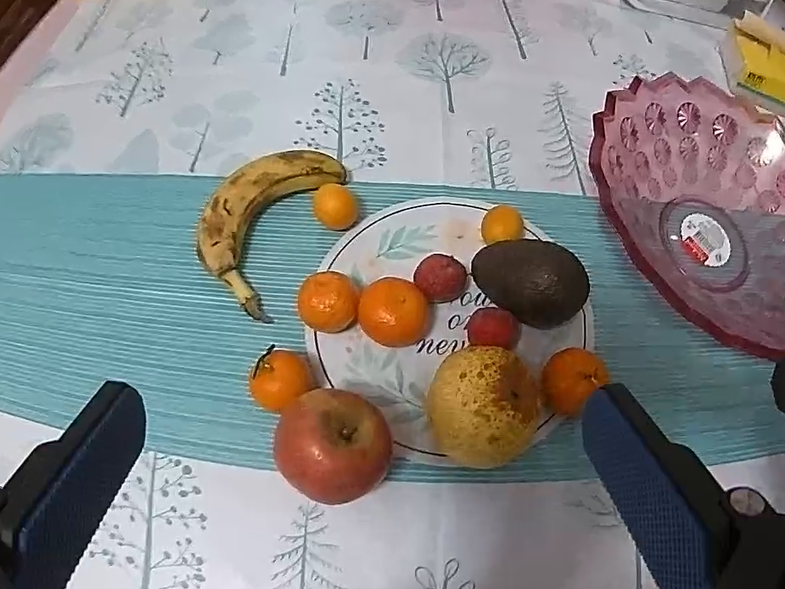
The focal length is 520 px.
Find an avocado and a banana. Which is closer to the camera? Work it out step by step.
Avocado: at (528, 281), depth ~ 31.8 cm
Banana: at (231, 209), depth ~ 37.6 cm
Compare the depths: 31.8 < 37.6
Closer: avocado
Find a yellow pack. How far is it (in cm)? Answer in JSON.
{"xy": [773, 70], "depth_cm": 44.2}
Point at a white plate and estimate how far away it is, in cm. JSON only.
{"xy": [395, 249], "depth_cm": 38.6}
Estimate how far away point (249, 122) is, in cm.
46.2
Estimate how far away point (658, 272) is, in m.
0.296
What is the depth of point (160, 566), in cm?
26.2
